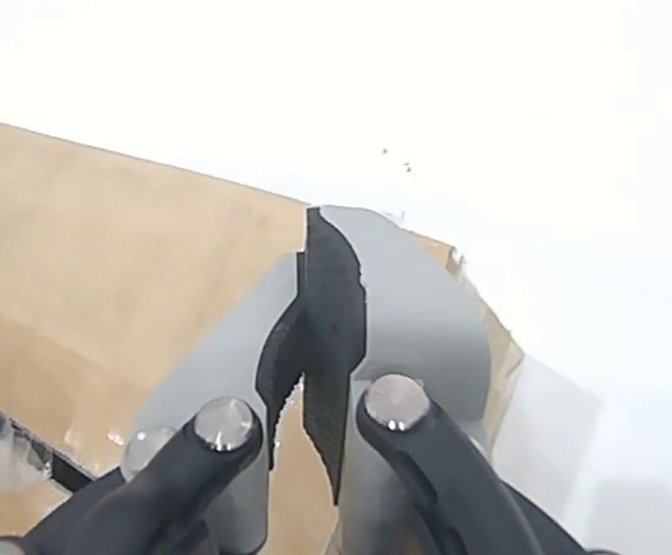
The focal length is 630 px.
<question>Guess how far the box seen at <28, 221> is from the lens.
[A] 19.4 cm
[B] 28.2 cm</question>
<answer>B</answer>
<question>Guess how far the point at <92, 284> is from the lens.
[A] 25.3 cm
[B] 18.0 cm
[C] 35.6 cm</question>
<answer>A</answer>
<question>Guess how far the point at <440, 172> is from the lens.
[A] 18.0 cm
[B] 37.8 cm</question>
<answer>B</answer>
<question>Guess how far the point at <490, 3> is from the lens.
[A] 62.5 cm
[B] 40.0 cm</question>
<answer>B</answer>
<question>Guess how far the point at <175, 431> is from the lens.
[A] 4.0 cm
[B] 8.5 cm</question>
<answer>B</answer>
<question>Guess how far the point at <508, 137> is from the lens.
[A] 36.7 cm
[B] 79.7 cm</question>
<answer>A</answer>
